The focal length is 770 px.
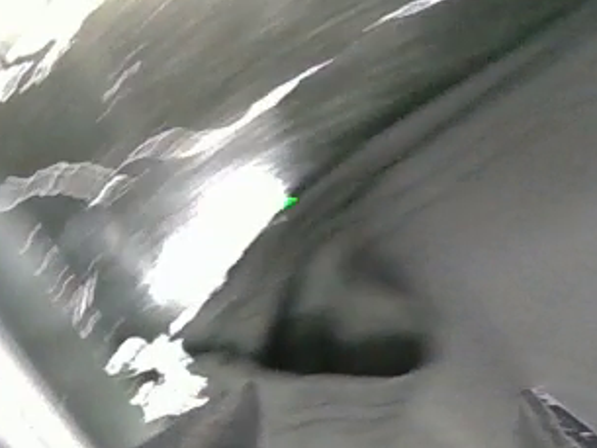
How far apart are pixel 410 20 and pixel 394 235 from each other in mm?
56

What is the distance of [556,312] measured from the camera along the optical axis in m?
0.21

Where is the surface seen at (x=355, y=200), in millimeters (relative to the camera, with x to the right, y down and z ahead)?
(15, -6, 206)

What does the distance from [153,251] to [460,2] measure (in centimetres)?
10.5

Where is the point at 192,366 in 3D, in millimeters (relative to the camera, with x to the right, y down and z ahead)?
(-31, 43, 232)

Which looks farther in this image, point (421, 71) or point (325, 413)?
point (325, 413)

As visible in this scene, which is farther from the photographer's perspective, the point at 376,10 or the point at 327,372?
the point at 327,372

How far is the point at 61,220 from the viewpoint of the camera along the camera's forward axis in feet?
0.72

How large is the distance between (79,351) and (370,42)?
0.409 feet

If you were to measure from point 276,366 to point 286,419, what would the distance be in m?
0.02

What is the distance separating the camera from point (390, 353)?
22.2 cm

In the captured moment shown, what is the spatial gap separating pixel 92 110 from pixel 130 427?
0.10 m

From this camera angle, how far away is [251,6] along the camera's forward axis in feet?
0.63

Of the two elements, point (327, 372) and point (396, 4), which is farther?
point (327, 372)

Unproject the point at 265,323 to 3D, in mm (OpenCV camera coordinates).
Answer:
(-9, 29, 223)

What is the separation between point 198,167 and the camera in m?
0.21

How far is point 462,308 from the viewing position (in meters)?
0.21

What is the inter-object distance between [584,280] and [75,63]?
0.477ft

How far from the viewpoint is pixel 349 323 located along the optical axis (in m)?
0.22

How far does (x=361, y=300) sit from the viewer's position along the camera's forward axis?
217mm

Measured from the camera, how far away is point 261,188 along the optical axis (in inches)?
8.20
